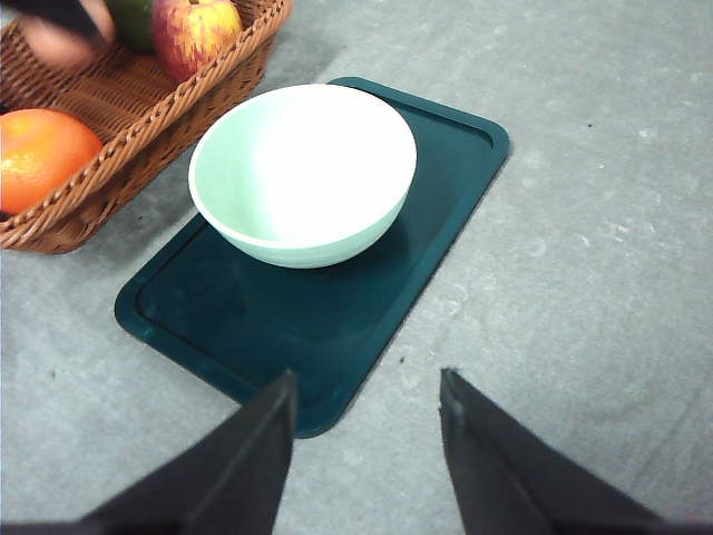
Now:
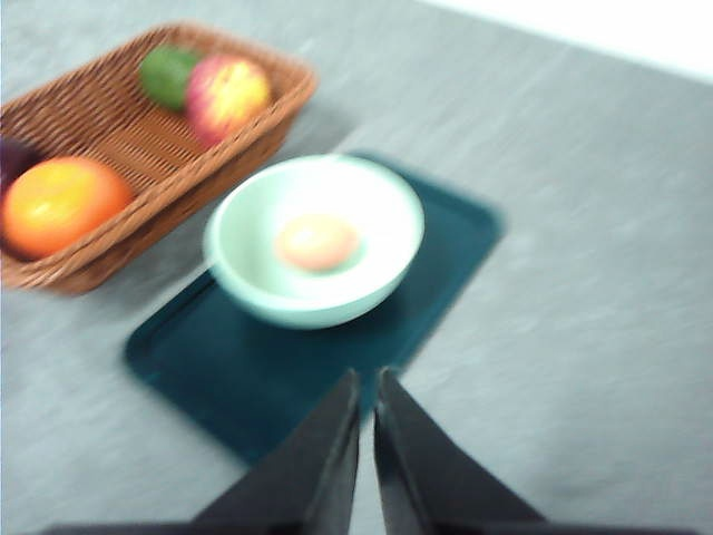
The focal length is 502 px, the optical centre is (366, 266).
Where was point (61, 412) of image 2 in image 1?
[58, 376]
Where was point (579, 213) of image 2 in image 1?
[593, 121]
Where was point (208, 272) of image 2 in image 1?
[196, 219]
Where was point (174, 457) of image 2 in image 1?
[178, 412]
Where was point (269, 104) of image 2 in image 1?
[240, 31]
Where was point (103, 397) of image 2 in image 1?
[98, 357]
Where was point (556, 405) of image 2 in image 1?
[576, 328]
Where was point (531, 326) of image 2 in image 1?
[546, 247]
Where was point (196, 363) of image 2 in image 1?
[192, 315]
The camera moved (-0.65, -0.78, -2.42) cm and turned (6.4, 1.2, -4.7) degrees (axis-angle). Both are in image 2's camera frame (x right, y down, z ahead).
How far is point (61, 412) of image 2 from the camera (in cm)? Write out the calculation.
Match in image 1: (58, 376)
Lens distortion: small
Corrected for the turn = (58, 376) rotated by (-6.4, -1.2, 4.7) degrees = (23, 411)
Parallax in x = 23 − 61 = -38 px
Pixels from centre = 23 − 366 = -343 px
Depth = (focal length × move right − pixels from centre × move ahead) ÷ parallax = (502 × (-0.65) − (-343) × (-2.42)) ÷ (-38) = (-326.3 − 830.06) ÷ (-38) = -1156.36 ÷ (-38) = 30.4 cm
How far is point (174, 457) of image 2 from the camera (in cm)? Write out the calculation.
Match in image 1: (178, 412)
Lens distortion: small
Corrected for the turn = (178, 412) rotated by (-6.4, -1.2, 4.7) degrees = (144, 459)
Parallax in x = 144 − 174 = -30 px
Pixels from centre = 144 − 366 = -222 px
Depth = (focal length × move right − pixels from centre × move ahead) ÷ parallax = (502 × (-0.65) − (-222) × (-2.42)) ÷ (-30) = (-326.3 − 537.24) ÷ (-30) = -863.54 ÷ (-30) = 28.8 cm
